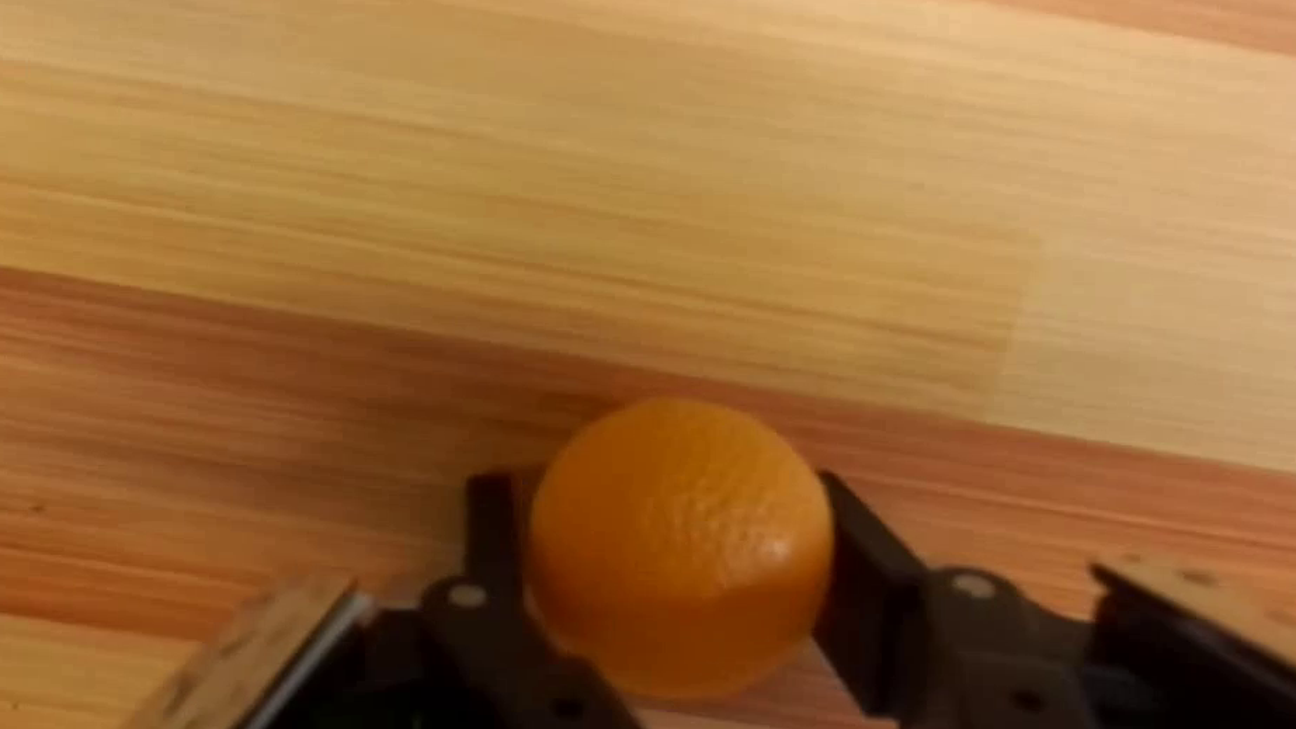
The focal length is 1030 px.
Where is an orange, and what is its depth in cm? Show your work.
Location: (677, 507)
Edges: (528, 547), (831, 547)
Size in pixels = 831 − 528 = 303 px
Physical size ≈ 4.2 cm
Depth = focal length × physical size ÷ size in pixels = 1030 × 4.2 ÷ 303 = 14.3 cm
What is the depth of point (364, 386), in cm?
16.9
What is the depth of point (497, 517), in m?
0.149
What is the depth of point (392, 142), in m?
0.157
